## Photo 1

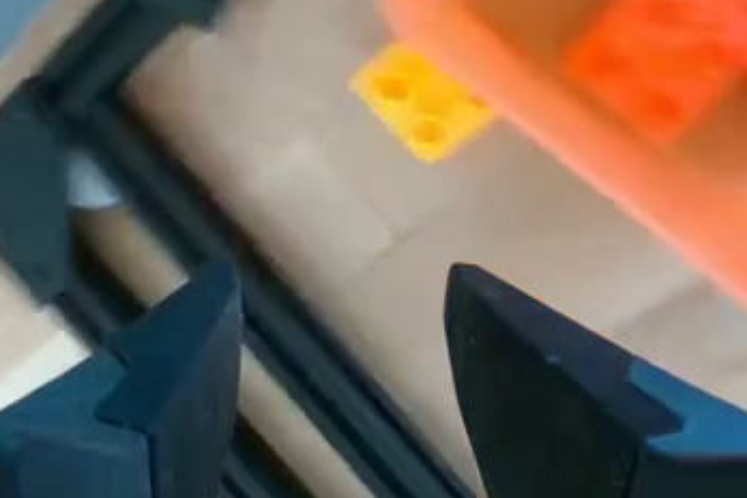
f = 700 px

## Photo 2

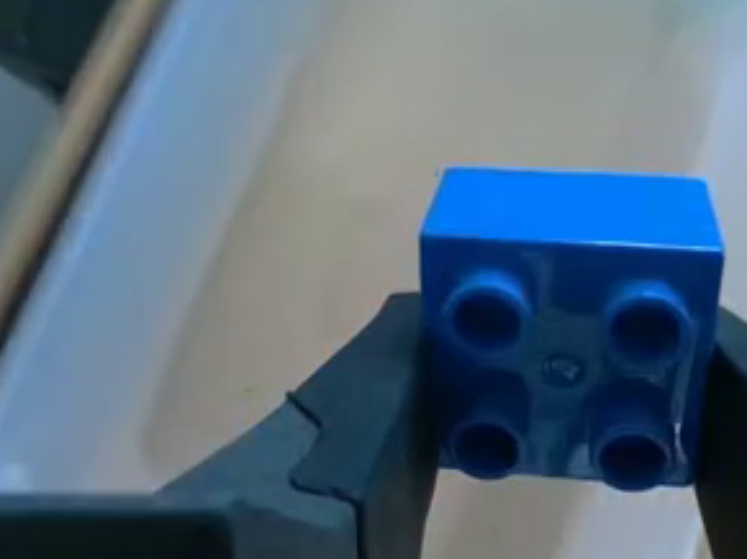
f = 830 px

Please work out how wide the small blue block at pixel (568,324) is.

31mm.

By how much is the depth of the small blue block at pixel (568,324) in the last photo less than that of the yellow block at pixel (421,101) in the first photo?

104mm.

